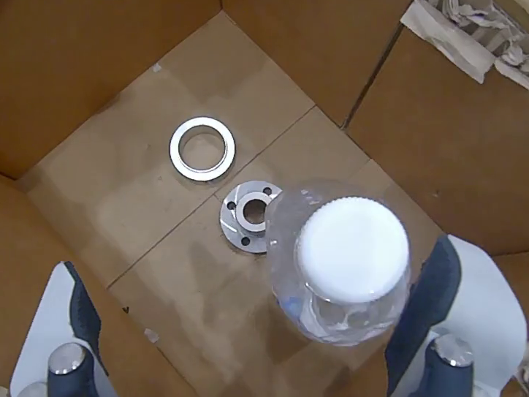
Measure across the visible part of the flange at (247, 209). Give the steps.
Actual span ≈ 5.4 cm
Edge pixels: (238, 248), (255, 180)
Apparent span = √((255 - 238)² + (248 - 180)²) = 70 px
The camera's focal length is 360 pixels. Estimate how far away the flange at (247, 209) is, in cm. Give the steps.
Distance = focal length × actual span / apparent span = 360 × 5.4 / 70 = 27.8 cm
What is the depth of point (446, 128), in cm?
19.1
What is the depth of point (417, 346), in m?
0.08
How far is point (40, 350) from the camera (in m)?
0.09
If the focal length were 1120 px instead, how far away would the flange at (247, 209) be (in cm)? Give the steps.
Distance = focal length × actual span / apparent span = 1120 × 5.4 / 70 = 86.4 cm
